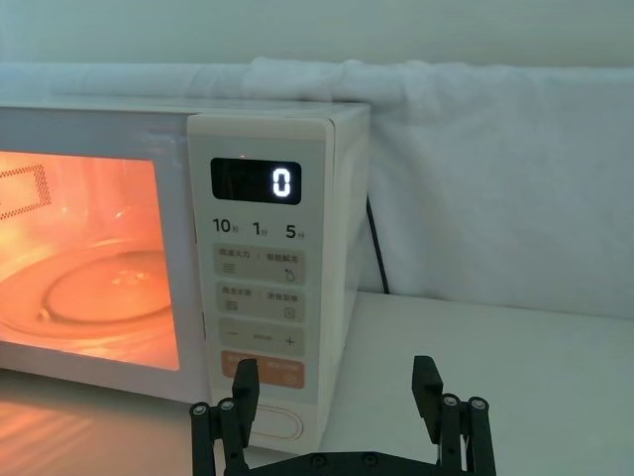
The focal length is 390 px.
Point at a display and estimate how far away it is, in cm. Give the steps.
Position in the image: (239, 178)
Edges: (211, 178), (300, 183)
Apparent size = √((300 − 211)² + (183 − 178)²) = 89 px
True size ≈ 5.1 cm
Distance from the camera = focal length × true size / apparent size = 390 × 5.1 / 89 = 22.3 cm
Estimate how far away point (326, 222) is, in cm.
21.9
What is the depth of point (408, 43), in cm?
51.4
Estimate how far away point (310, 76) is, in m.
0.46
